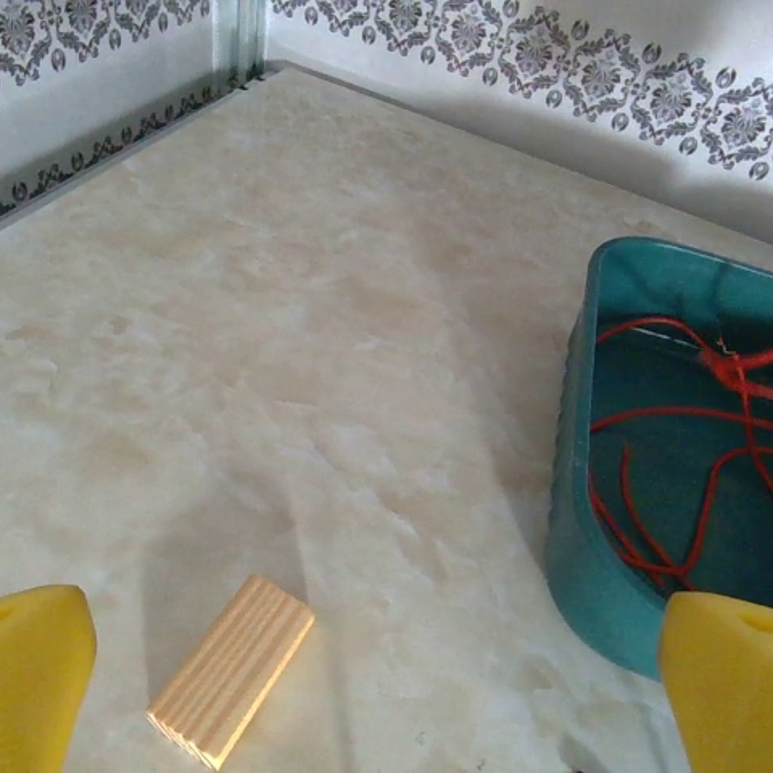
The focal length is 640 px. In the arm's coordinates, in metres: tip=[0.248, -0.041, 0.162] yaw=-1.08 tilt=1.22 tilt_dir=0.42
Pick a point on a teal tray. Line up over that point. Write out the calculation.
Teal tray: pixel (756, 310)
Going straight down, the gripper lands: below the picture
Offset right in the picture ≈ 0.247 m
Offset up in the picture ≈ 0.251 m
Picture right, in the arm's axes = (cos(yaw), sin(yaw)) = (cos(-1.08), sin(-1.08)) = (0.471, -0.882)
Picture up, in the arm's axes = (-sin(yaw), cos(yaw)) = (0.882, 0.471)
Move = offset right × picture right + offset up × picture up = 0.247 × (0.471, -0.882) + 0.251 × (0.882, 0.471) = (0.338, -0.100) m
Target = tip + move = (0.248, -0.041) + (0.338, -0.100) = (0.586, -0.141) m
Distance to move = √(0.338² + (-0.100)²) = 0.352 m
Lined up before moving (within 0.02 m)? 0.352 ≥ 0.02, so no
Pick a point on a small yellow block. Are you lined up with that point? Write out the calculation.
Small yellow block: pixel (211, 699)
Going straight down, the gripper lands: below the picture
Offset right in the picture ≈ -0.026 m
Offset up in the picture ≈ 0.030 m
Picture right, in the arm's axes = (cos(yaw), sin(yaw)) = (cos(-1.08), sin(-1.08)) = (0.471, -0.882)
Picture up, in the arm's axes = (-sin(yaw), cos(yaw)) = (0.882, 0.471)
Move = offset right × picture right + offset up × picture up = -0.026 × (0.471, -0.882) + 0.030 × (0.882, 0.471) = (0.014, 0.037) m
Target = tip + move = (0.248, -0.041) + (0.014, 0.037) = (0.262, -0.004) m
Distance to move = √(0.014² + 0.037²) = 0.040 m
Lined up (within 0.02 m)? 0.040 ≥ 0.02, so no
